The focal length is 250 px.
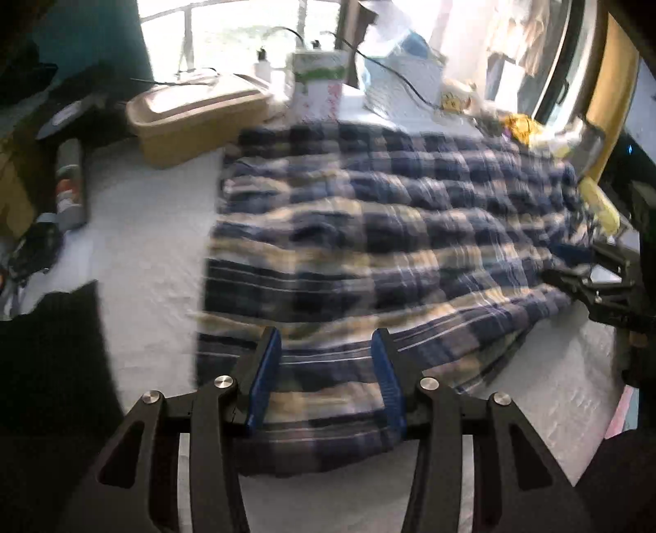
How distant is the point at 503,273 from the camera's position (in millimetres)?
162

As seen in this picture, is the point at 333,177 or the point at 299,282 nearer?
the point at 299,282

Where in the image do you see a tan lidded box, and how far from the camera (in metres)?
(197, 111), 0.179 metres

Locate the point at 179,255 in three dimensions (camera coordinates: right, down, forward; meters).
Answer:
(-0.103, -0.011, 0.155)

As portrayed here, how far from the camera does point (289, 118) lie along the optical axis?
0.830ft

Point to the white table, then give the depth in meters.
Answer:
(144,246), 0.155 meters

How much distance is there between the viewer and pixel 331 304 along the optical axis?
137mm

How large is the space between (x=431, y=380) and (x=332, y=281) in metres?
0.082

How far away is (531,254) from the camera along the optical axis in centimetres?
17.8

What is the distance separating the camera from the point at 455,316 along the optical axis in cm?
13.4

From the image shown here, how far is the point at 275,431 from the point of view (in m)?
0.089

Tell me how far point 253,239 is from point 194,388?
93mm

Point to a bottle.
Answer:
[70,185]

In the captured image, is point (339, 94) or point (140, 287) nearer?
point (140, 287)

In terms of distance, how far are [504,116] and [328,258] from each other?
20.68 inches

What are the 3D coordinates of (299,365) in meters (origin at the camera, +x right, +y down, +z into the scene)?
(-0.013, 0.047, 0.117)

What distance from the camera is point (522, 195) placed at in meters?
0.209

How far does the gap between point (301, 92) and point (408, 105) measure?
0.177 meters

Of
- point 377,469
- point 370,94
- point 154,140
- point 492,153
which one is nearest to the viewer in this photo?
point 377,469

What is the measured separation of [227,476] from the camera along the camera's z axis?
0.131 feet
